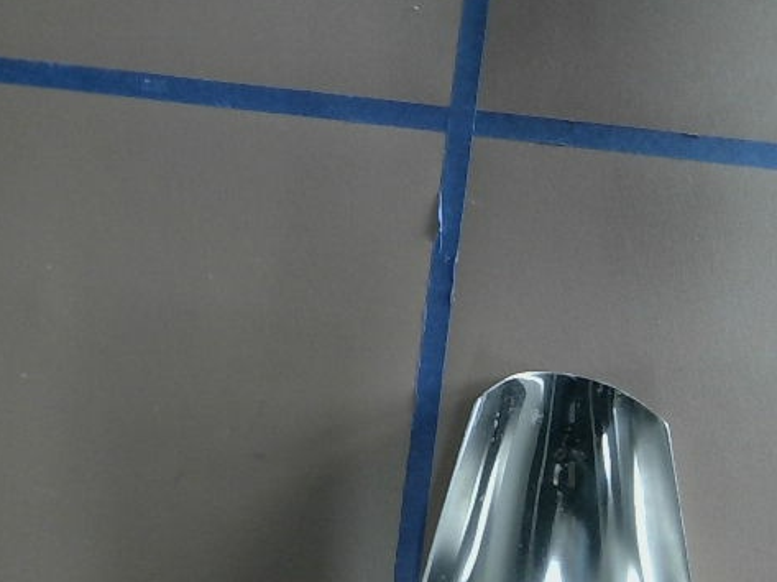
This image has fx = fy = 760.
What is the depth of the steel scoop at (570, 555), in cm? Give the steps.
Real size ~ 9.5 cm
Opposite edges: (429, 555), (687, 555)
Size in pixels = 687 - 429 = 258 px
Distance from the camera = focal length * real size / size in pixels = 760 * 9.5 / 258 = 28.0 cm
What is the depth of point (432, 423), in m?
0.296
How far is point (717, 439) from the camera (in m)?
0.295
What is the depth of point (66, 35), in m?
0.296
